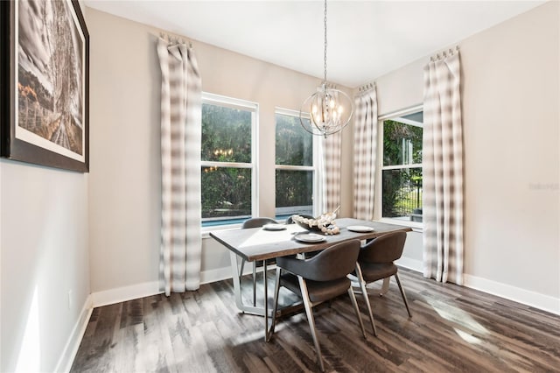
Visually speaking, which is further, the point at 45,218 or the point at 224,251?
the point at 224,251

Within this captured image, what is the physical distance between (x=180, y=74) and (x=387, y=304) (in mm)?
3299

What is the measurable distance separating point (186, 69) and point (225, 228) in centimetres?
199

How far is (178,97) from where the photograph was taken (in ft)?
9.30

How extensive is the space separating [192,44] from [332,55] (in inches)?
71.3

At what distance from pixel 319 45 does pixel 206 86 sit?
1.51 m

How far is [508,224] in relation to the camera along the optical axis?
8.98ft

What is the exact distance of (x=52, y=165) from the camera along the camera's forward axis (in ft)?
4.43

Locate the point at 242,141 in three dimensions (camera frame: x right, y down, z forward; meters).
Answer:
(-0.52, -0.63, 3.54)

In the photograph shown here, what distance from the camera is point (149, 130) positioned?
2.80 m

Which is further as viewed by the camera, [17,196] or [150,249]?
[150,249]

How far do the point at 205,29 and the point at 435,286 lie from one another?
4.03 meters

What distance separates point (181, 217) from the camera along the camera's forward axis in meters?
2.84

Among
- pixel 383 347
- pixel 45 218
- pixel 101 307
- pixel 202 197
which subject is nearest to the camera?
pixel 45 218

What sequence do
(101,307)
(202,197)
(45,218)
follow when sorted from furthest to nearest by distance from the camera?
(202,197) > (101,307) > (45,218)

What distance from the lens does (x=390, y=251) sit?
2176 mm

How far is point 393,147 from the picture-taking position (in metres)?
4.06

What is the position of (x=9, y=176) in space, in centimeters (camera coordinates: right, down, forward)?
(-108, -4, 101)

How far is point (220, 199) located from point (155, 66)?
5.66ft

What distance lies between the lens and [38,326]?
1255 millimetres

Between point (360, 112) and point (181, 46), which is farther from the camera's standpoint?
point (360, 112)

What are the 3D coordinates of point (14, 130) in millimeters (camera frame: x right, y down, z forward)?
(-1012, -212, 962)

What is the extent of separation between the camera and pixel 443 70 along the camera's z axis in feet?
10.4
